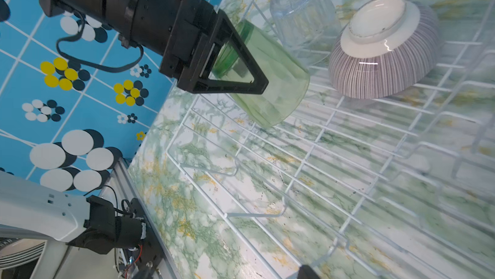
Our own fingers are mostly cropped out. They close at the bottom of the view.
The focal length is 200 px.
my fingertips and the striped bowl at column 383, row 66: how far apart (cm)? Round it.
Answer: 25
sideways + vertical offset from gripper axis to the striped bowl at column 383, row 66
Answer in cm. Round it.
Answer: 17 right, 7 up
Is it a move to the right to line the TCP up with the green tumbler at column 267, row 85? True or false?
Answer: True
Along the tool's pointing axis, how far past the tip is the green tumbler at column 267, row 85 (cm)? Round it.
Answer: 17
